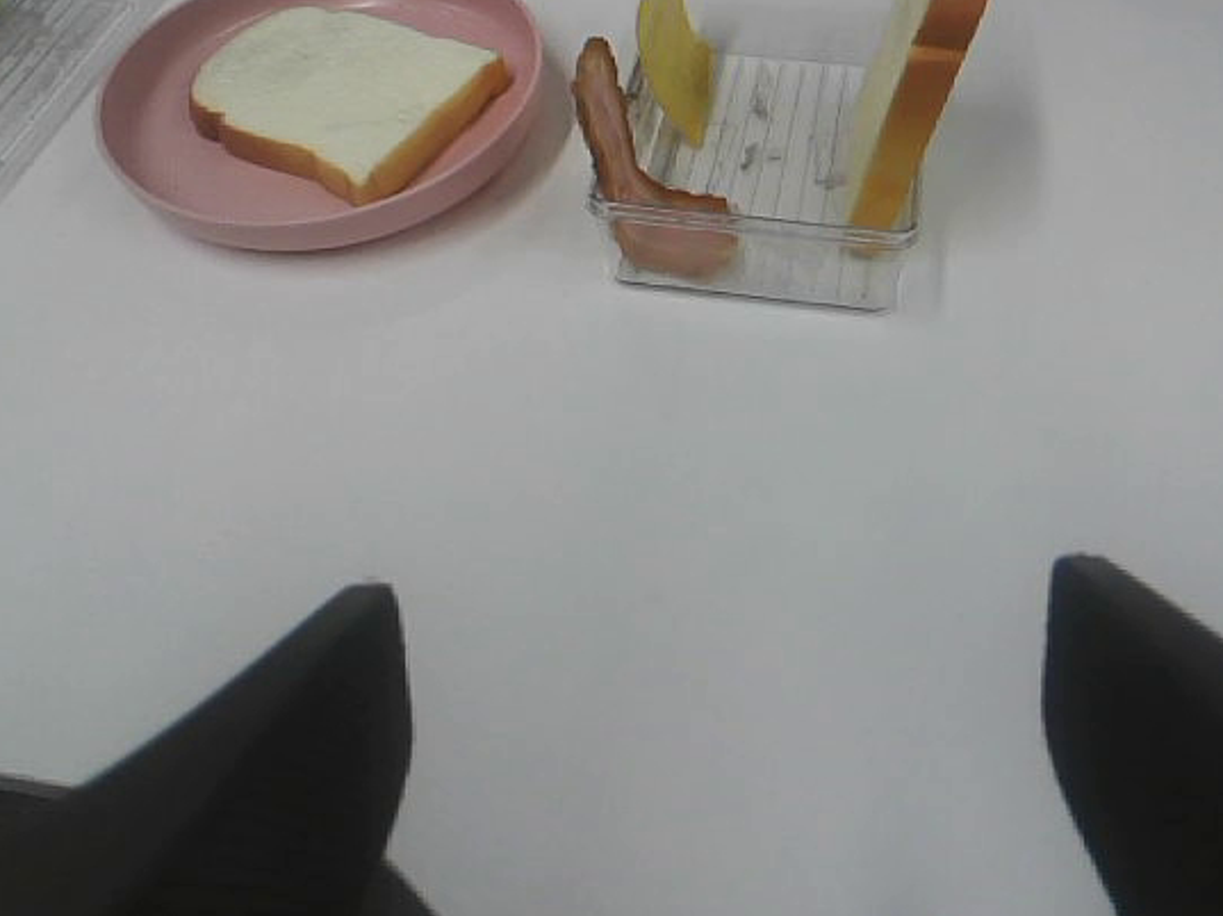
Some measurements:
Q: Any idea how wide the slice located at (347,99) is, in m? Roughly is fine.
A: Roughly 0.12 m.
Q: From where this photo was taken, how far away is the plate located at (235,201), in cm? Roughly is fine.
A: Roughly 51 cm.
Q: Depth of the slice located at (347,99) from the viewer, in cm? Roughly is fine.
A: Roughly 53 cm.
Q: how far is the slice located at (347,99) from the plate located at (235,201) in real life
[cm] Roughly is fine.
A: Roughly 7 cm.
